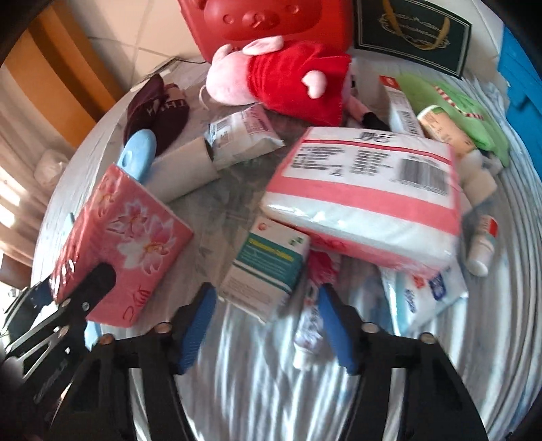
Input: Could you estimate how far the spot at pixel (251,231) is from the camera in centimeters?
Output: Approximately 13.2 centimeters.
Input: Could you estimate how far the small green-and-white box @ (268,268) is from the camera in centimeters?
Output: Approximately 12.1 centimeters.
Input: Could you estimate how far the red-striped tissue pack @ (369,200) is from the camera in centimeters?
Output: Approximately 9.4 centimeters.
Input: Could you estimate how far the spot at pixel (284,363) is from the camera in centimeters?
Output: Approximately 12.4 centimeters.
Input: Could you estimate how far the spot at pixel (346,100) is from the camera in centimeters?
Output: Approximately 16.6 centimeters.
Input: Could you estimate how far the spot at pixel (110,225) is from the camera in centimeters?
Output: Approximately 10.7 centimeters.
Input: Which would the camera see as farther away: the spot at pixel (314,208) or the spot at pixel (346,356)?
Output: The spot at pixel (314,208) sits farther back.
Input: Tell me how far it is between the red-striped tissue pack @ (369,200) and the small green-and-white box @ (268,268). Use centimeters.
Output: Estimated: 6.8 centimeters.
